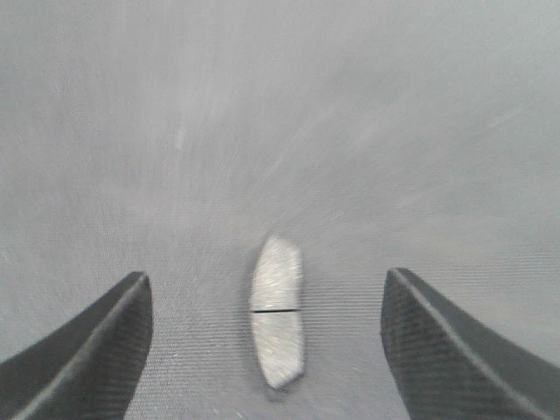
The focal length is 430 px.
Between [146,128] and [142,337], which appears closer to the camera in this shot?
[142,337]

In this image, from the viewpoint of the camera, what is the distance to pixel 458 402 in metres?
0.080

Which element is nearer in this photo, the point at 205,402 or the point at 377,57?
the point at 205,402

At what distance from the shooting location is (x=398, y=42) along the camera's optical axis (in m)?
0.468

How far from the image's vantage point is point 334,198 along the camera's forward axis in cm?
37.5

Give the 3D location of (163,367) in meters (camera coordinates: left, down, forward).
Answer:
(0.076, 0.127, 0.310)

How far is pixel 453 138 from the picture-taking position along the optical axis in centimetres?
40.6

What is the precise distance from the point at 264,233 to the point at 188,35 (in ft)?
0.829

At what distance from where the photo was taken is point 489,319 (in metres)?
0.325

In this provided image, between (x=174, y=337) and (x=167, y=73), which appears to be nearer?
(x=174, y=337)

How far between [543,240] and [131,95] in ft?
1.300

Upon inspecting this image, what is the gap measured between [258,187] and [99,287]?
0.152m

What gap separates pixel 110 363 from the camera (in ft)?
0.293

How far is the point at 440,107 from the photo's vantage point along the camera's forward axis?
424 mm

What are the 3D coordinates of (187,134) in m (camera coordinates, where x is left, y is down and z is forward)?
(0.078, -0.054, 0.411)

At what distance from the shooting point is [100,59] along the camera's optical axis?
0.460m

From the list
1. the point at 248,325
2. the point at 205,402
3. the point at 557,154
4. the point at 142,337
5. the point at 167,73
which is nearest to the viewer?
the point at 142,337

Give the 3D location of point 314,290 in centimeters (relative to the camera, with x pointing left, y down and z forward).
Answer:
(-3.5, 7.8, 33.7)

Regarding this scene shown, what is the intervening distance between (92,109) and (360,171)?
0.266 meters

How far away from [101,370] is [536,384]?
7.7cm

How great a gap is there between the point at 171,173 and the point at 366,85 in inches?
8.42

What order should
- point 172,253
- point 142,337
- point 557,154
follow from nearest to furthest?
point 142,337, point 172,253, point 557,154

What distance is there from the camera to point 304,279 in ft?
1.118
